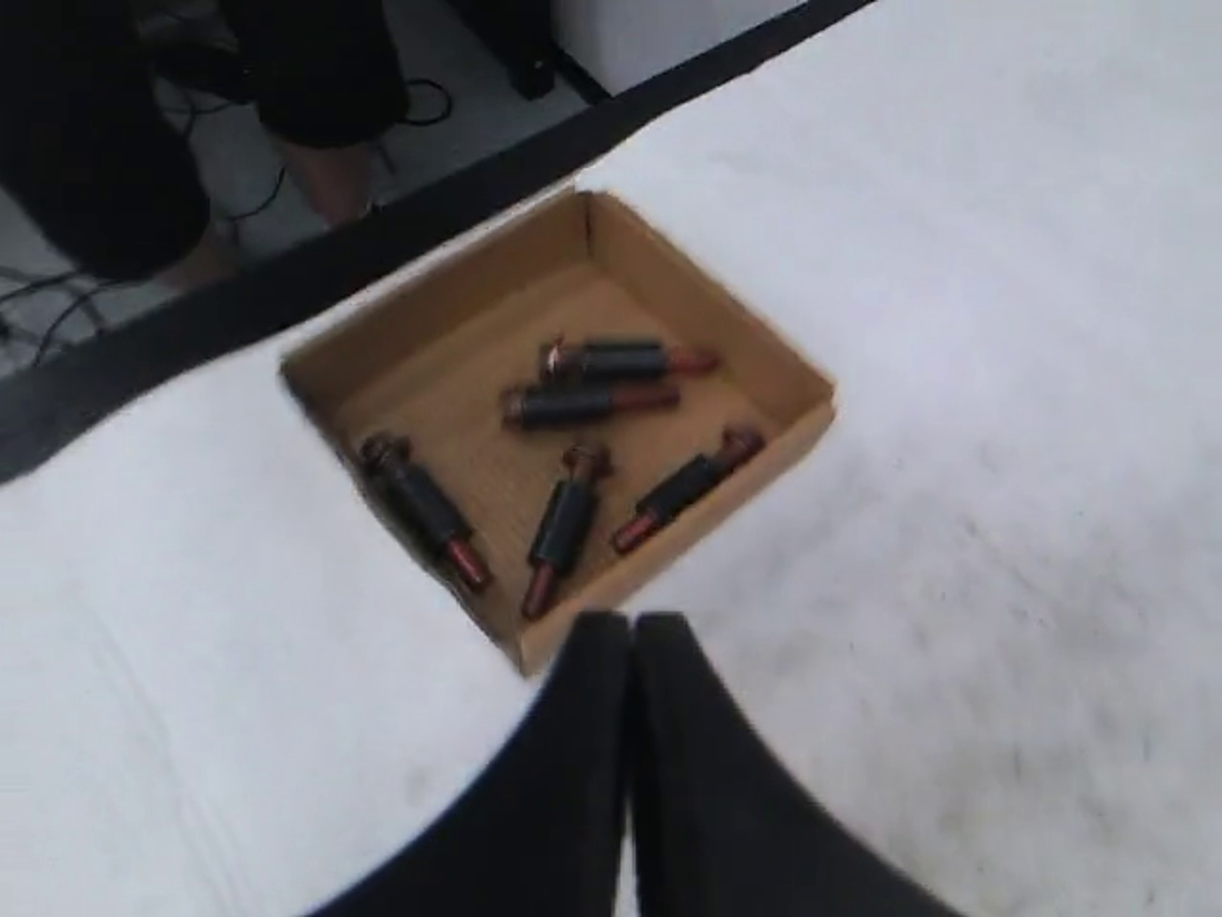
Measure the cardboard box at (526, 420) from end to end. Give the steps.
True size ~ 15.7 cm
Opposite edges: (390, 532), (707, 274)
Size in pixels = sqrt((707 - 390)**2 + (532 - 274)**2) = 409 px
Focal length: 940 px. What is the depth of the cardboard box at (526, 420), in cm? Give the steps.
Depth = focal length * true size / size in pixels = 940 * 15.7 / 409 = 36.1 cm
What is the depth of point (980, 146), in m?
0.45
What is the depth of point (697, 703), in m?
0.09
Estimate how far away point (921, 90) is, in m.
0.47
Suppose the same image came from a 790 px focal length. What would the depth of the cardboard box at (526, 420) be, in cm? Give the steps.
Depth = focal length * true size / size in pixels = 790 * 15.7 / 409 = 30.3 cm
